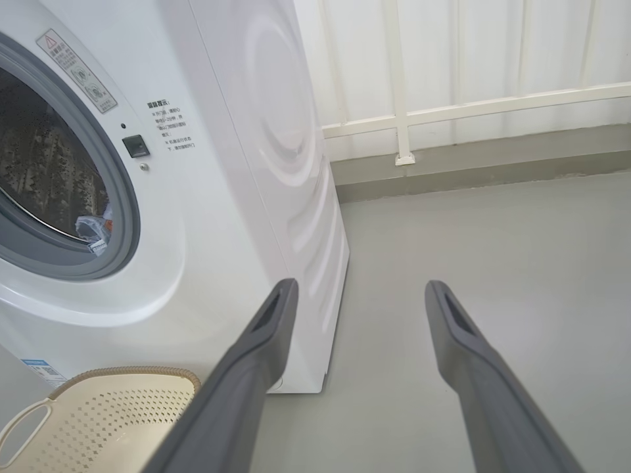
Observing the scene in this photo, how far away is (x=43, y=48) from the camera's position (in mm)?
241

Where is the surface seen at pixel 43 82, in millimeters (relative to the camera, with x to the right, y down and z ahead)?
(-212, -121, 262)

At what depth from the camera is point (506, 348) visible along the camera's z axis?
43.0 centimetres

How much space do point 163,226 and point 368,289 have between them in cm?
37.8

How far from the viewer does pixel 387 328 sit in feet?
1.69

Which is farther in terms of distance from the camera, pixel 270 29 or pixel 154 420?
pixel 154 420

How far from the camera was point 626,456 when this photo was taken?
29.5 cm

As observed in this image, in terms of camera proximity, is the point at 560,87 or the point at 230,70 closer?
the point at 230,70

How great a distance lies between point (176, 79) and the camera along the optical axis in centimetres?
22.8

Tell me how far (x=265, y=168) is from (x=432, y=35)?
60.5 centimetres

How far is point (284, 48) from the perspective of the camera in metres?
0.39

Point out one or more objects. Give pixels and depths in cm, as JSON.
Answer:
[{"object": "white railing", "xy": [524, 98], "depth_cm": 70.3}]

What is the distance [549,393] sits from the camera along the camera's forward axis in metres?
0.37

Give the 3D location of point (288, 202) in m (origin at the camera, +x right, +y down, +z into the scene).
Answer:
(-0.031, -0.040, 0.379)

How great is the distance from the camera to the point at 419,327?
0.50 meters

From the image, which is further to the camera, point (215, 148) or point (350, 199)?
point (350, 199)

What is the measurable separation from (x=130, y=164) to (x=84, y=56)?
0.09 metres

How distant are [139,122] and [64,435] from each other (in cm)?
41.9
